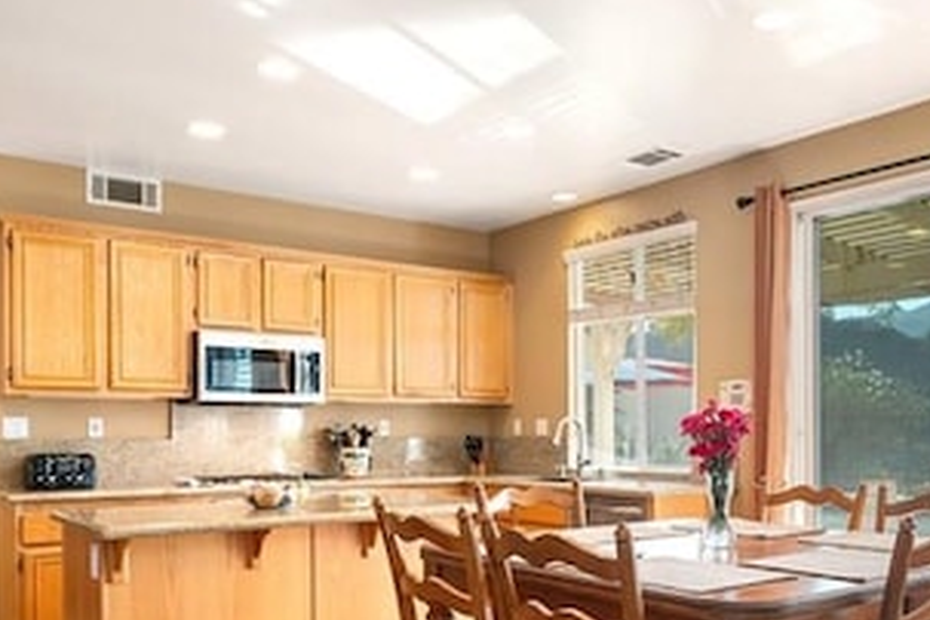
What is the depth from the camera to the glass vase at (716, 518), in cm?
252.5
